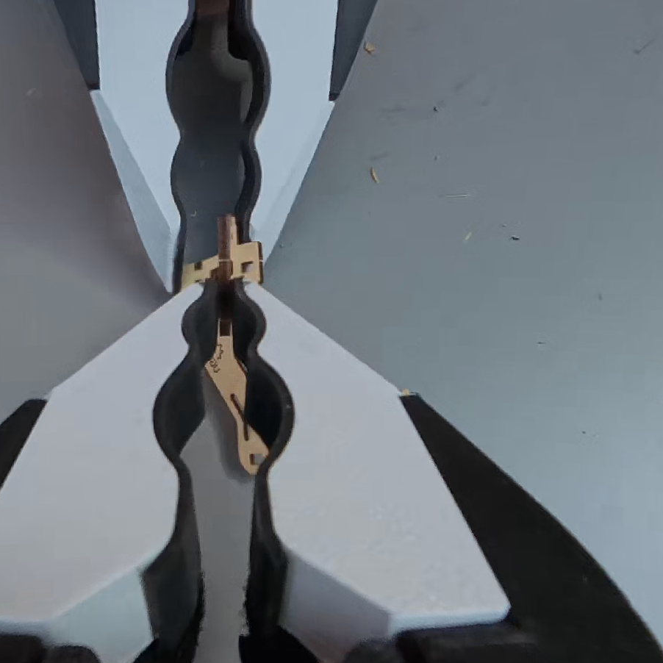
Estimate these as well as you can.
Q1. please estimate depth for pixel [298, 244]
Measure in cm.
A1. Close to 20.8 cm.

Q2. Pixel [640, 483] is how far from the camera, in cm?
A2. I'd estimate 18.5 cm.

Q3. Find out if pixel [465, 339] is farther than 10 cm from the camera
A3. yes

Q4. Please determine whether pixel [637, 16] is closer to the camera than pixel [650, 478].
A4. no

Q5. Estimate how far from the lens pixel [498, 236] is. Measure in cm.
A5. Roughly 21.4 cm from the viewpoint.

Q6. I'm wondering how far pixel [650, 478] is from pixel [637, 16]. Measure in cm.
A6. Straight line: 17.9 cm.

